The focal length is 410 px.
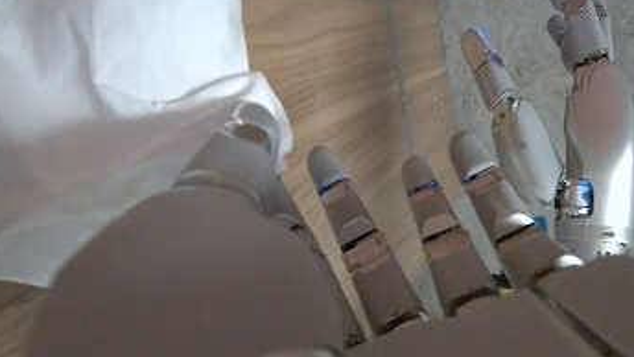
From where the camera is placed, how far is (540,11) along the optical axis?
608 millimetres

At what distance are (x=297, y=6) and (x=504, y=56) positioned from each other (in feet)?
1.457

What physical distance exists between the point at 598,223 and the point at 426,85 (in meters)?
0.381

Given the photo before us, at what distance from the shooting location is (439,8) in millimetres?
678

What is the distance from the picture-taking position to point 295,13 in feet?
1.093

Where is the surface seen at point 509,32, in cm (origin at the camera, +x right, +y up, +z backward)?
(30.2, 20.7, -63.6)

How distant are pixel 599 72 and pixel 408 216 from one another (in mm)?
275

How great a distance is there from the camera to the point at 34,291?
0.165m

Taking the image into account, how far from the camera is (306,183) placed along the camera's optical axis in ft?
1.063

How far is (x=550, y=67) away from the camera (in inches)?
24.34

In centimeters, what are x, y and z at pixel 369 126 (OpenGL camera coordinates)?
(5.6, 4.8, -42.9)

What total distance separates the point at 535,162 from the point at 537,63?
1.445 ft

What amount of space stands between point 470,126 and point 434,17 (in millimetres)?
174

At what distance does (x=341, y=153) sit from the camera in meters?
0.375

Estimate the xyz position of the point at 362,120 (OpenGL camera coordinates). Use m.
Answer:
(0.047, 0.052, -0.416)

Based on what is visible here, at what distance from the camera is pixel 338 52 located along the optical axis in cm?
38.5

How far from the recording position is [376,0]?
467 millimetres
